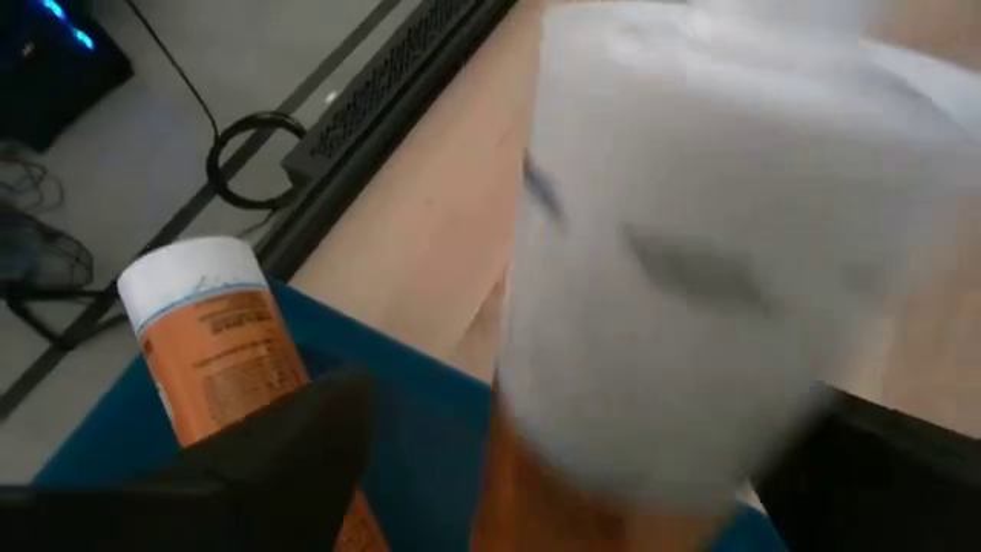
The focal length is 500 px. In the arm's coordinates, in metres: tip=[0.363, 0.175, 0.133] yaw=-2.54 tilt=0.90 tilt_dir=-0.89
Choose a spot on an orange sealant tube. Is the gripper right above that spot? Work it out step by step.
Orange sealant tube: at (219, 350)
Where the gripper would land: (540, 367)
Offset right in the picture ≈ -0.082 m
Offset up in the picture ≈ 0.010 m
Picture right, in the arm's axes = (cos(yaw), sin(yaw)) = (cos(-2.54), sin(-2.54)) = (-0.824, -0.566)
Picture up, in the arm's axes = (-sin(yaw), cos(yaw)) = (0.566, -0.824)
Move = offset right × picture right + offset up × picture up = -0.082 × (-0.824, -0.566) + 0.010 × (0.566, -0.824) = (0.073, 0.038) m
Target = tip + move = (0.363, 0.175) + (0.073, 0.038) = (0.436, 0.213) m
Distance to move = √(0.073² + 0.038²) = 0.082 m
Lined up (within 0.02 m)? 0.082 ≥ 0.02, so no
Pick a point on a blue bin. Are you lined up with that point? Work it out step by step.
Blue bin: at (420, 482)
Where the gripper would land: (540, 367)
Offset right in the picture ≈ -0.060 m
Offset up in the picture ≈ 0.000 m
Picture right, in the arm's axes = (cos(yaw), sin(yaw)) = (cos(-2.54), sin(-2.54)) = (-0.824, -0.566)
Picture up, in the arm's axes = (-sin(yaw), cos(yaw)) = (0.566, -0.824)
Move = offset right × picture right + offset up × picture up = -0.060 × (-0.824, -0.566) + 0.000 × (0.566, -0.824) = (0.049, 0.034) m
Target = tip + move = (0.363, 0.175) + (0.049, 0.034) = (0.412, 0.209) m
Distance to move = √(0.049² + 0.034²) = 0.060 m
Lined up (within 0.02 m)? 0.060 ≥ 0.02, so no
